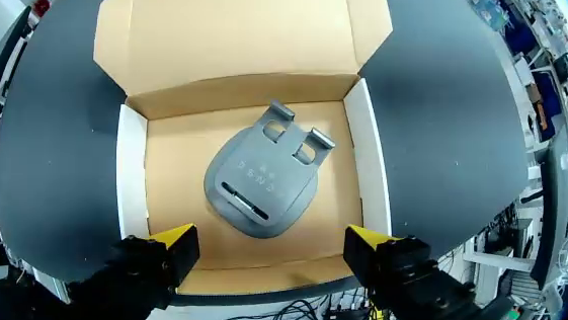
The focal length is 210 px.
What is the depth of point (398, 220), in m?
0.167
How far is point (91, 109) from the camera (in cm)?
17.9
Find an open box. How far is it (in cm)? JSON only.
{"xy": [131, 168], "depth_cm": 14.7}
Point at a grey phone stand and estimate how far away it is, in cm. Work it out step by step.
Pixel: (262, 181)
Endpoints: (230, 224), (299, 128)
Size in pixels = sqrt((299 - 230)**2 + (224 - 128)**2) = 118 px
Actual size ~ 8.9 cm
Depth = focal length * actual size / size in pixels = 210 * 8.9 / 118 = 15.8 cm
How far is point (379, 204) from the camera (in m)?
0.138
